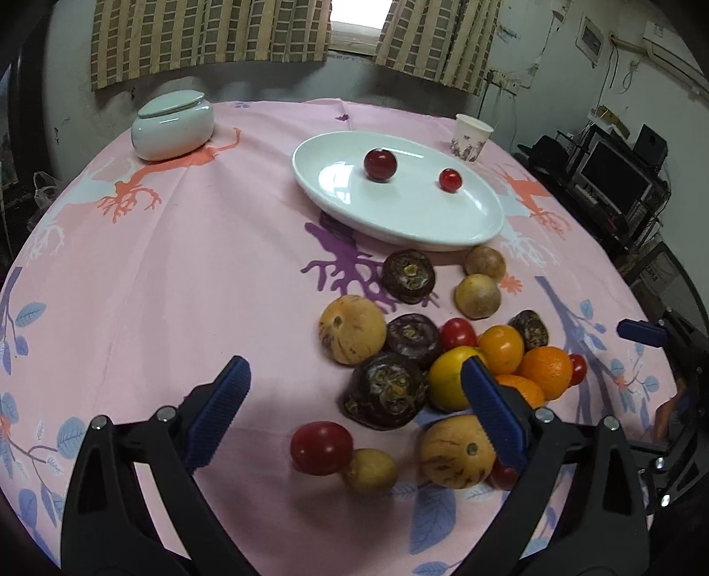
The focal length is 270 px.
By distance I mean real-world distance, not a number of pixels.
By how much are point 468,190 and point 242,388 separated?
1.182 ft

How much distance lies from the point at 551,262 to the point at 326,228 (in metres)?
0.291

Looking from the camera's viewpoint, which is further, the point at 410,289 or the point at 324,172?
the point at 324,172

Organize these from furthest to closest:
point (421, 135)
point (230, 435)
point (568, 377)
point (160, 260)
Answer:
point (421, 135) → point (160, 260) → point (568, 377) → point (230, 435)

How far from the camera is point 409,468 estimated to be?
5.09 inches

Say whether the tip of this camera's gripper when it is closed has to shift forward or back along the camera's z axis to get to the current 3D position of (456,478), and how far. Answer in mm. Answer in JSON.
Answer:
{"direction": "back", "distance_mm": 24}

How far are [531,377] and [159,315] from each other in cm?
26.4

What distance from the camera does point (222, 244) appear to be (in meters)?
0.209

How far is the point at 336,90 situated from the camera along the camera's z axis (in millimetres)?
858

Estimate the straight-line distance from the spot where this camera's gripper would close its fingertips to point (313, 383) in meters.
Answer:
0.044

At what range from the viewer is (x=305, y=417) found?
14.0cm

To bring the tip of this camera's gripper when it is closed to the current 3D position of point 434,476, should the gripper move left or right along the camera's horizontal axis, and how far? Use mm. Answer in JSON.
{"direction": "right", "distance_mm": 43}

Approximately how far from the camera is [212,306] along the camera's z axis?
0.172 m

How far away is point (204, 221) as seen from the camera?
0.224m

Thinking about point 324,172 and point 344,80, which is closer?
point 324,172

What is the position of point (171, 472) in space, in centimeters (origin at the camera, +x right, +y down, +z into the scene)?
(-4.4, 4.6, 4.2)

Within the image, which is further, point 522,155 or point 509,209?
point 522,155

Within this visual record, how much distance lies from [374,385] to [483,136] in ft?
1.476

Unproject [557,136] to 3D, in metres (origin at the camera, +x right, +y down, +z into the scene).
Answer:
(1.149, -0.820, 1.053)

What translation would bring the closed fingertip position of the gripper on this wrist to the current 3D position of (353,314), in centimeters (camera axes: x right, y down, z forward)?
(0.0, -1.6, 2.4)

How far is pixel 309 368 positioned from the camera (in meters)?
0.161

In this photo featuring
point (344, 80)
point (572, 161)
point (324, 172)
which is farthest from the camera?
point (572, 161)

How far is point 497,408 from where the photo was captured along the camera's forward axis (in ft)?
0.250

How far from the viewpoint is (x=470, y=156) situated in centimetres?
42.7

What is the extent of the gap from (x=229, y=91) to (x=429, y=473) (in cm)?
114.0

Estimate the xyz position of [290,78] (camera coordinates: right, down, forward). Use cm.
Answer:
(-23.5, -74.7, 78.1)

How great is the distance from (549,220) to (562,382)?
1.077 ft
